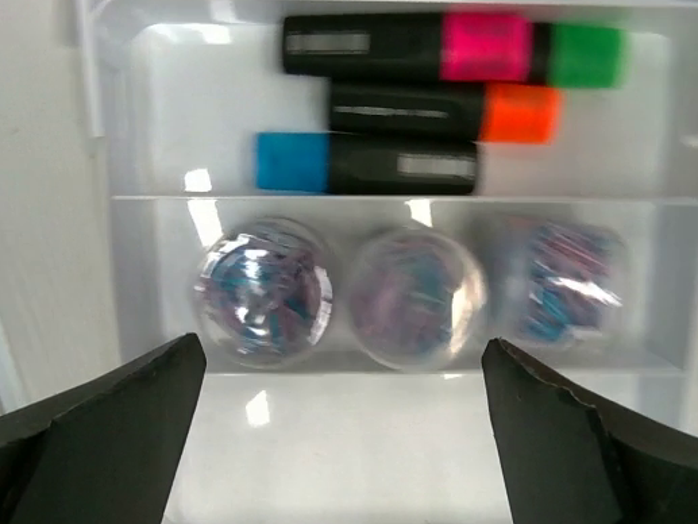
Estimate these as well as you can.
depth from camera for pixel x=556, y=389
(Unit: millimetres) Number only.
100
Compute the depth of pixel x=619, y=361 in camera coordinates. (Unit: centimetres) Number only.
27.8
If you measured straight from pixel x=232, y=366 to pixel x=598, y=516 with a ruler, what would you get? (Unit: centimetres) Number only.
22.2
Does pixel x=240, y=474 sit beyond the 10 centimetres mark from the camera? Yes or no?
yes
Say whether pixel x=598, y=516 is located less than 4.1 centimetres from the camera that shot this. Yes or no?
no
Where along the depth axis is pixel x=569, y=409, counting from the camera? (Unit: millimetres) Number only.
90
